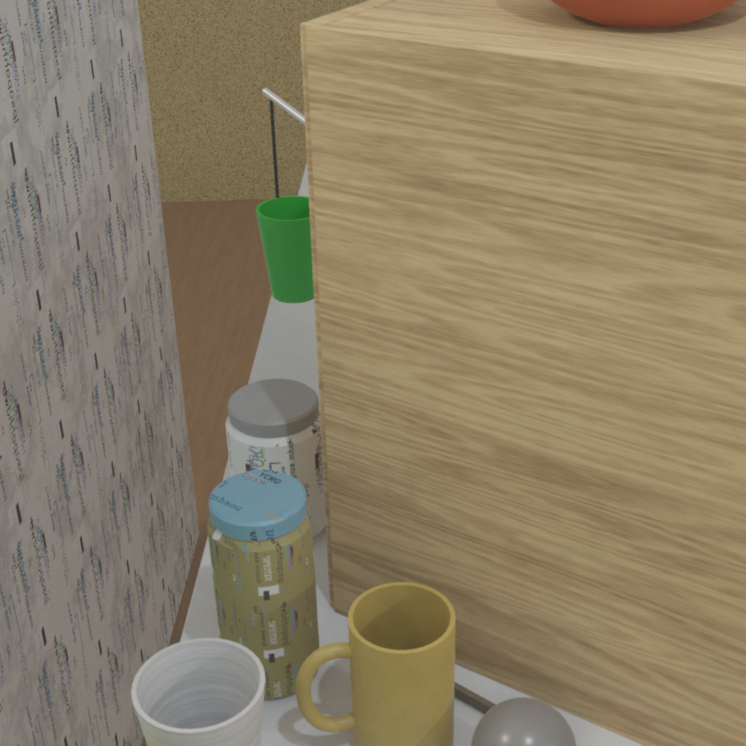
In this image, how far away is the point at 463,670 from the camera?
857 millimetres

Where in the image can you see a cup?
(287, 247)

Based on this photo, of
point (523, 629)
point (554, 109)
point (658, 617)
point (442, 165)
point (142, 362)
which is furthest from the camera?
point (142, 362)

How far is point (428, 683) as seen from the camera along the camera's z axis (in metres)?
0.736

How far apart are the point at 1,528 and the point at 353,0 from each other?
2698mm

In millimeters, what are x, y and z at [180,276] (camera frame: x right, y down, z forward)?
(-545, -273, 3345)

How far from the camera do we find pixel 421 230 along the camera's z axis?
2.345 ft

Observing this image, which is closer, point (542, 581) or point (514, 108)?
point (514, 108)

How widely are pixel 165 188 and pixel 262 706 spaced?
3.287 meters

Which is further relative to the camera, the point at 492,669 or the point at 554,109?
the point at 492,669

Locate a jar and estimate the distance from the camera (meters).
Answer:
[265, 571], 0.776 meters

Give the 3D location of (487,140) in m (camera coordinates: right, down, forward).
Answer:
(0.064, -0.130, 0.663)

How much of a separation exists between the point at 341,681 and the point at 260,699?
0.506ft

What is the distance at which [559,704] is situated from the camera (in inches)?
32.28

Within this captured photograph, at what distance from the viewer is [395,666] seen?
724 mm

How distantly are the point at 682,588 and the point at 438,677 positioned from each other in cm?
16.0

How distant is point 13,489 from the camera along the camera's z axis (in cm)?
125.3

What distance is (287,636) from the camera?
80.8cm

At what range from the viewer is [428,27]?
69.3cm
